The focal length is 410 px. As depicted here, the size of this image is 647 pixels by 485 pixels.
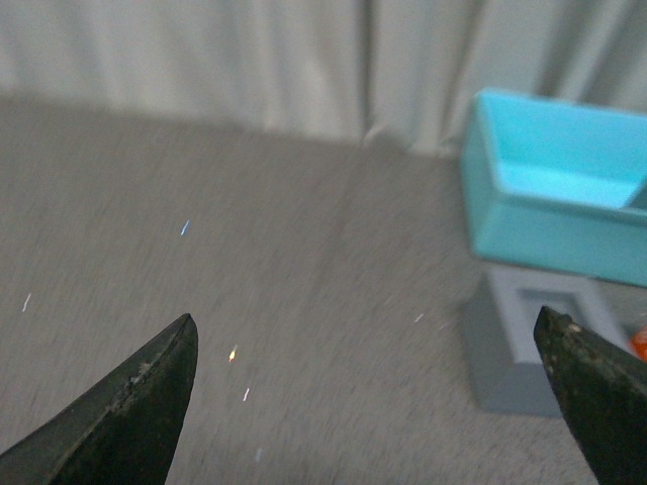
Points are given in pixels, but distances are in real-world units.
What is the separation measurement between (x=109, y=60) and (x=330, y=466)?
2.120ft

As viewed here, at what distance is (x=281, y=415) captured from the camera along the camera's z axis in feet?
1.035

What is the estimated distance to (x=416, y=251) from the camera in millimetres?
459

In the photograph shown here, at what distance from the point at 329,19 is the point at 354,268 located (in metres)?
0.341

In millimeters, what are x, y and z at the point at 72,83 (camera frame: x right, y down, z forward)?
(-406, -268, 647)

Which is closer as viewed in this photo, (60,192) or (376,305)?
(376,305)

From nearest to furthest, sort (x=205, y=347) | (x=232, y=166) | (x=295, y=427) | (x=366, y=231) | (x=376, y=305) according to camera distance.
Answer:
(x=295, y=427)
(x=205, y=347)
(x=376, y=305)
(x=366, y=231)
(x=232, y=166)

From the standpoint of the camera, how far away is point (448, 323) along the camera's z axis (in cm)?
39.0

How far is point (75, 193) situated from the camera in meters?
0.488

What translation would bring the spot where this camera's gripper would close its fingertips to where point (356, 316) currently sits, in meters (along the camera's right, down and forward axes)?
(0.022, 0.047, 0.286)

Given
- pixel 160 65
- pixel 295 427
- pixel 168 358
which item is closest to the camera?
pixel 168 358

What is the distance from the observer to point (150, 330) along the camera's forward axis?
0.361 m

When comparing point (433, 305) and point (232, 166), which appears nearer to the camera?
point (433, 305)

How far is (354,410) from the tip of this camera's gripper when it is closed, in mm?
248

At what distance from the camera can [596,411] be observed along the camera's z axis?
8.0 centimetres

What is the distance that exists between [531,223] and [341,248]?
200mm

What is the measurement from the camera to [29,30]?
1.948 ft

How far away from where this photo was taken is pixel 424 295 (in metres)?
0.413

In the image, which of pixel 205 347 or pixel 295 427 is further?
pixel 205 347

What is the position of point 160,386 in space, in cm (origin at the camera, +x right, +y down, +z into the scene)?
(-3.2, 2.7, 7.9)

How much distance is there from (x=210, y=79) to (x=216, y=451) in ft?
1.710

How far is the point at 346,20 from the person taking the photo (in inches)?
20.50

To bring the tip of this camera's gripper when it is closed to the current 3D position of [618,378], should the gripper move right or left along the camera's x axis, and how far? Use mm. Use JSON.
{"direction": "right", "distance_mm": 45}

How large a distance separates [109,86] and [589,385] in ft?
2.458

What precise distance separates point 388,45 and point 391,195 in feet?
0.627

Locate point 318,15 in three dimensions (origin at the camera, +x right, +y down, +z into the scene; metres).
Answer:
(-0.005, -0.310, 0.532)

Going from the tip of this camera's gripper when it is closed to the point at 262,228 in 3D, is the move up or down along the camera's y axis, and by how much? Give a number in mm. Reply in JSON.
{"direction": "up", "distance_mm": 41}
